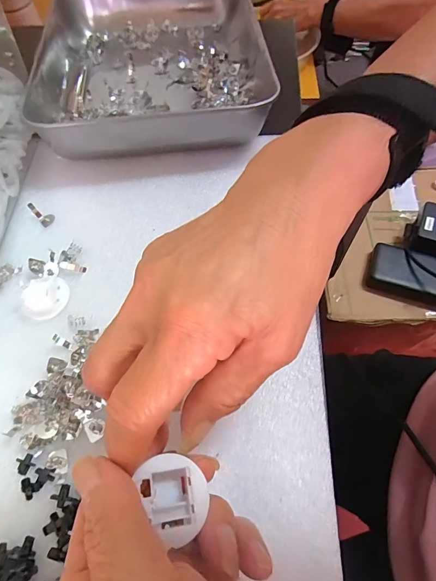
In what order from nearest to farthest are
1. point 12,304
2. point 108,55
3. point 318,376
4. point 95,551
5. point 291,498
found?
point 95,551 < point 291,498 < point 318,376 < point 12,304 < point 108,55

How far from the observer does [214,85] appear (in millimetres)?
346

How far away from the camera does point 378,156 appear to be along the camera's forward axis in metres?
0.15

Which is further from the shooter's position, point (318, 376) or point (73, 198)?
point (73, 198)

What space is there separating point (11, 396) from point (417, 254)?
55.6 cm

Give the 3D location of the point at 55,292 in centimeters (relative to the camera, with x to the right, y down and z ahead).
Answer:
(-11.1, 0.1, 24.0)

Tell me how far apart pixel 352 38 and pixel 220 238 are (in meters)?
0.84

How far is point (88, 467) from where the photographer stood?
5.32 inches

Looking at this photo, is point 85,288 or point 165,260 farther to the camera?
point 85,288

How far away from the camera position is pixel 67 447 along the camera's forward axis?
0.20 metres

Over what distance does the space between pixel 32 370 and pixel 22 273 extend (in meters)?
0.08

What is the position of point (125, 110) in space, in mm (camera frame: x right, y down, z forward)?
(-88, -170, 334)

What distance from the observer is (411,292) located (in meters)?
0.53

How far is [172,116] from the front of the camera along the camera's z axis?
0.26m

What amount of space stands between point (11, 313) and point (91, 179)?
0.13 meters

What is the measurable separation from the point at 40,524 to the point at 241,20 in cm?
48.6

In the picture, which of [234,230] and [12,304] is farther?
[12,304]

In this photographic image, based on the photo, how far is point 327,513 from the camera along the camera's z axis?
0.18m

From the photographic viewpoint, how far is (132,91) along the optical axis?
348mm

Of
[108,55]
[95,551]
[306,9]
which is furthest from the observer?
[306,9]

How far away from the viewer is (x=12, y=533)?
0.587 ft

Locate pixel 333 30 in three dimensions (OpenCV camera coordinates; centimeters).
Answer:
(23.7, -53.9, 74.6)

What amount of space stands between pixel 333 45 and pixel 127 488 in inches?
37.05
